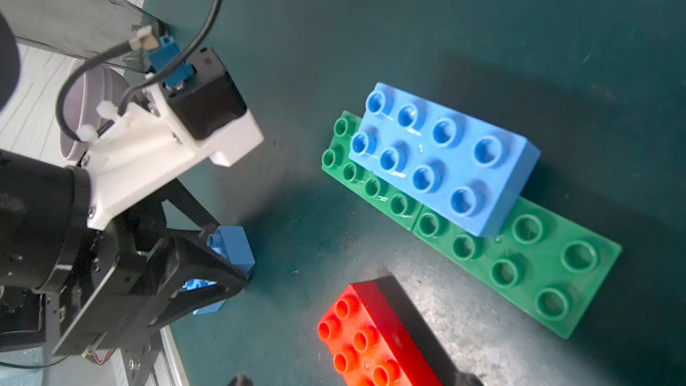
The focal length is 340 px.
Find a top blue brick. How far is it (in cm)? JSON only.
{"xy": [449, 158], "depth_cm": 11.8}
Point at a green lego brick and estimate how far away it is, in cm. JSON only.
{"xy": [547, 262], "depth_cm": 11.3}
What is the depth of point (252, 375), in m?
0.233
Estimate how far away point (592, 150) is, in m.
0.126
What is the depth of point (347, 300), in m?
0.159
